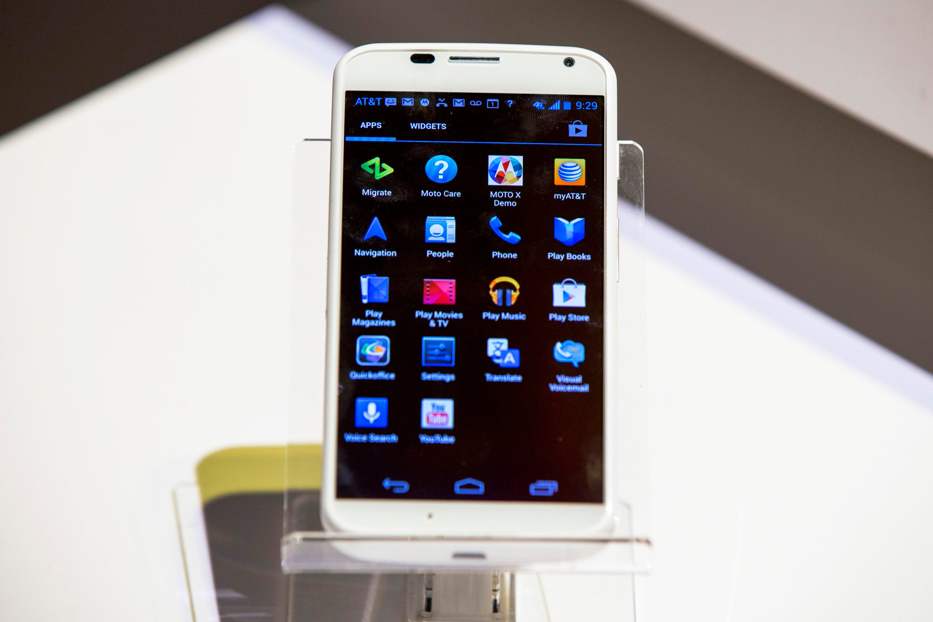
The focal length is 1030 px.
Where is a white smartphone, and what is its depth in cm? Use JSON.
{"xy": [471, 290], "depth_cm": 23.8}
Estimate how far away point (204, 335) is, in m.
0.281
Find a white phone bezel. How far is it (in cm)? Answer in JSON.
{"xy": [470, 77], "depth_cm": 24.6}
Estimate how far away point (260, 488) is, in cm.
27.2
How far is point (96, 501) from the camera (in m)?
0.274
